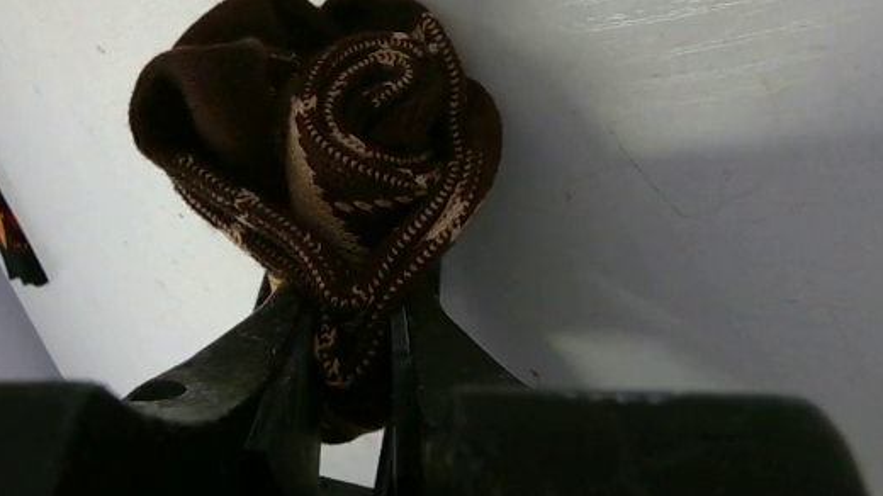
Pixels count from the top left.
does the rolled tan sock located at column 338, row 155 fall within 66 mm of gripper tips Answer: yep
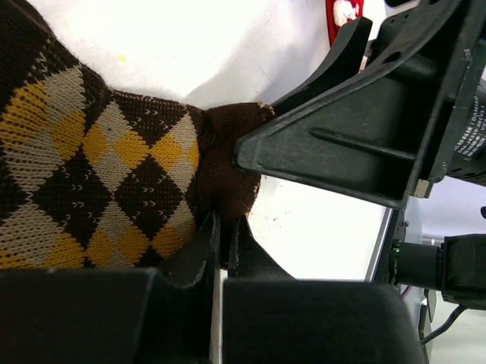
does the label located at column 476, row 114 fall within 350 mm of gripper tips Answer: yep
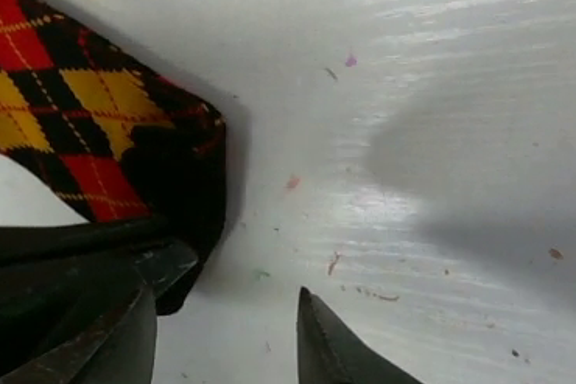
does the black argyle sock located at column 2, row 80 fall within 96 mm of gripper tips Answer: nope
